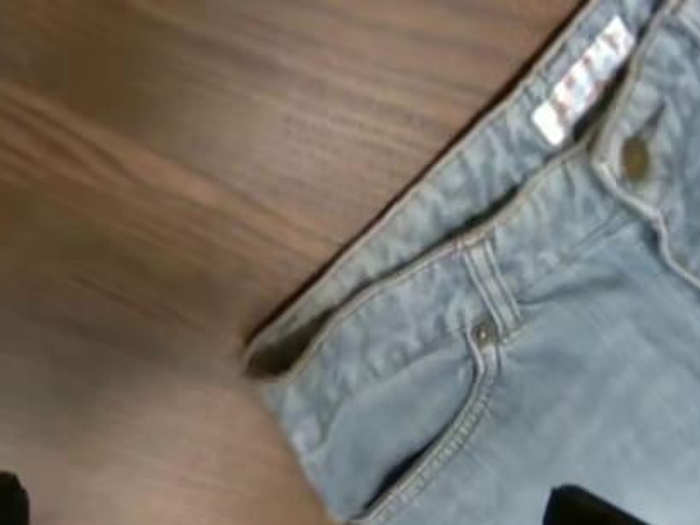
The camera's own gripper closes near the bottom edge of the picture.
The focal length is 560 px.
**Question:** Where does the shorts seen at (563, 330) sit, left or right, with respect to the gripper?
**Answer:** Right.

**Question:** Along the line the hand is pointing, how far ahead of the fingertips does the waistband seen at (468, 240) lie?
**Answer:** Approx. 157 millimetres.

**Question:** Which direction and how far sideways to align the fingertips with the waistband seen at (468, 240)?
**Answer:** Right by 77 millimetres.

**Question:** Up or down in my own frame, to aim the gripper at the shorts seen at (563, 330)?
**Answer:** Down.

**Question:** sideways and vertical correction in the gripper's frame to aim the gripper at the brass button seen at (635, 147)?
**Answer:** Right by 150 millimetres; up by 30 millimetres.

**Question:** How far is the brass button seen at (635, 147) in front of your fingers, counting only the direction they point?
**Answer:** Approx. 175 millimetres.

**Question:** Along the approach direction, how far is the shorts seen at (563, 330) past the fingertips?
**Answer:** Approx. 160 millimetres.

